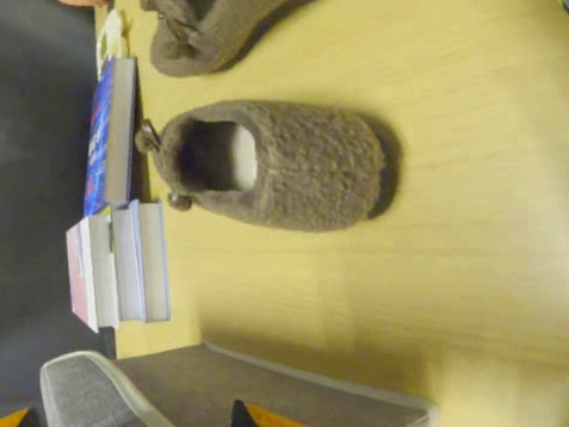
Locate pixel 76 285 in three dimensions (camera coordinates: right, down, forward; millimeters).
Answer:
(-325, 130, 546)

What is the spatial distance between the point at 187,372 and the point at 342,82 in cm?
25.6

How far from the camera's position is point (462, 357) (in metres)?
0.167

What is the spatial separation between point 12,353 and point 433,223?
91.0cm

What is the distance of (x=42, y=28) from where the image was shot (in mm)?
776

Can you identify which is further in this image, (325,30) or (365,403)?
(325,30)

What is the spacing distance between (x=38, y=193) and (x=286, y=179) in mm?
801

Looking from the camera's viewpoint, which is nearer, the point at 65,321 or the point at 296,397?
the point at 296,397

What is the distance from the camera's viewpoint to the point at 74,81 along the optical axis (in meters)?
0.826

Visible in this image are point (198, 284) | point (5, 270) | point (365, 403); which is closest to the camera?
point (365, 403)

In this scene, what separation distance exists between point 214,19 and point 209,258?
0.248 meters

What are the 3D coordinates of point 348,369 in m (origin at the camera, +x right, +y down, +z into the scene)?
(0.047, 0.105, 0.225)

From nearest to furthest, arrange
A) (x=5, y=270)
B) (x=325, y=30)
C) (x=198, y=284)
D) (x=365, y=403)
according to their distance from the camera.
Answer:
(x=365, y=403) → (x=325, y=30) → (x=198, y=284) → (x=5, y=270)

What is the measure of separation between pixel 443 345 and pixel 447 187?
85 mm

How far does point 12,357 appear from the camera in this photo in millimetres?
673

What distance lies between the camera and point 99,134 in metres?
0.521

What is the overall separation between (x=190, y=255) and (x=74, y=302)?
0.306 m

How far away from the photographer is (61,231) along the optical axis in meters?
0.783

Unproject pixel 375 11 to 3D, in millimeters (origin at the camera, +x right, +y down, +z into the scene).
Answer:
(67, -135, 200)

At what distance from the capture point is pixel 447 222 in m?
0.179

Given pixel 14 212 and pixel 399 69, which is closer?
pixel 399 69

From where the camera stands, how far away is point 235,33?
260 mm

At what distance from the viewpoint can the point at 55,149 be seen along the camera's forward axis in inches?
31.00
